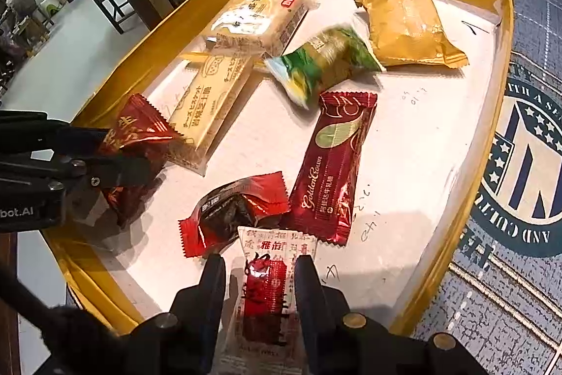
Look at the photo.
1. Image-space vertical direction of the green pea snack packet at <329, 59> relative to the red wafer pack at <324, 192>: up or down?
up
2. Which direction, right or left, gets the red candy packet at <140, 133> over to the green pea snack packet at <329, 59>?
right
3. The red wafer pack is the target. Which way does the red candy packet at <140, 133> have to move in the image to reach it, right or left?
right
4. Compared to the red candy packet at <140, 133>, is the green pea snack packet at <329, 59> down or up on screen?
up
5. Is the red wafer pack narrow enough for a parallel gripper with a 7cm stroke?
Yep
